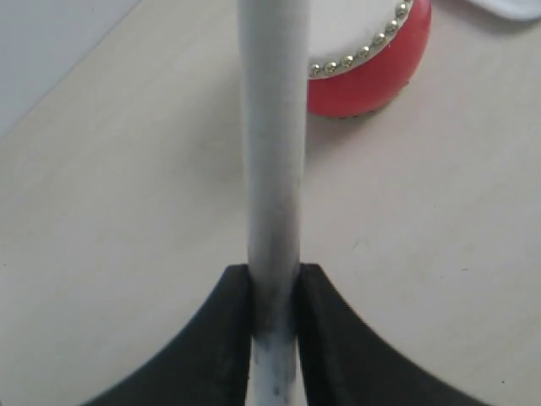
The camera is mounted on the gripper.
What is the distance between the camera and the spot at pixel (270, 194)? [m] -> Around 0.090 meters.
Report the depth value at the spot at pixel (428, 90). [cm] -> Around 35.3 centimeters.
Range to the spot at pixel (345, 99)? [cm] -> Around 31.4 centimeters.
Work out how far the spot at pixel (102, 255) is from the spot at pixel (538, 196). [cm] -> Around 40.9 centimeters.
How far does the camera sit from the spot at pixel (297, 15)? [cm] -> Around 7.5 centimeters.
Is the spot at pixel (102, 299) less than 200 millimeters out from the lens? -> No.
